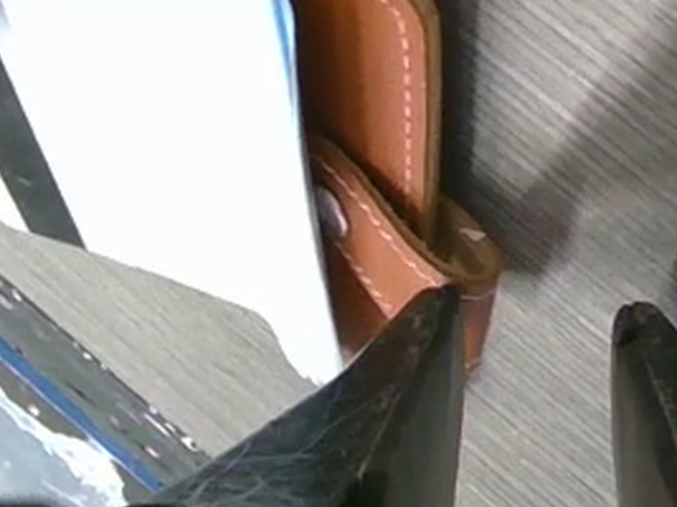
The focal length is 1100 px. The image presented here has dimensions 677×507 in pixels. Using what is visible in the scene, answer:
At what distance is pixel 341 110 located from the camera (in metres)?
0.153

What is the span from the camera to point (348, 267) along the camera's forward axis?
0.569 feet

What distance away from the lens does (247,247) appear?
0.619 ft

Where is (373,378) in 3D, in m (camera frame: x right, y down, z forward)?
(0.004, 0.012, 0.111)

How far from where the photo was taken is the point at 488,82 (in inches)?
5.52

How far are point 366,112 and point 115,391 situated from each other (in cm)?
23.3

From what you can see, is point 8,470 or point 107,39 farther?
point 8,470

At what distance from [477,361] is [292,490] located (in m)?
0.110

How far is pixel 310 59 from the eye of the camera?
15.0 cm

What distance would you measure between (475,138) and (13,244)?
20.8cm

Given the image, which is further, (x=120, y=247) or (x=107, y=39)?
(x=120, y=247)

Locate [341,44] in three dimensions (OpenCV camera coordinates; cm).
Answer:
(0.1, -2.7, 14.4)

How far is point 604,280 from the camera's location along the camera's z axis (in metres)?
0.155

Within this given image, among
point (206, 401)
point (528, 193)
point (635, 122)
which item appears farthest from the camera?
point (206, 401)

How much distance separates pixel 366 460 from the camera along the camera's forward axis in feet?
0.297

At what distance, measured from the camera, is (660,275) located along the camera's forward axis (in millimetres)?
142

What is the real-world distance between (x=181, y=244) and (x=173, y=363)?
10.9 centimetres

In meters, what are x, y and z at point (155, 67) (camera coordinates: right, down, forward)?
(-0.026, -0.027, 0.166)

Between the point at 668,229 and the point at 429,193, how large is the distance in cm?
3.5

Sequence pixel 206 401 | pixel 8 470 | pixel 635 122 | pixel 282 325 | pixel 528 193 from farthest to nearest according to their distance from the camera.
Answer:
pixel 8 470
pixel 206 401
pixel 282 325
pixel 528 193
pixel 635 122

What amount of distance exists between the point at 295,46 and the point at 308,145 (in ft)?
0.064

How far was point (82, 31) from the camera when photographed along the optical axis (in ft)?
0.563

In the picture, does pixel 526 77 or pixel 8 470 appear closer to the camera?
pixel 526 77
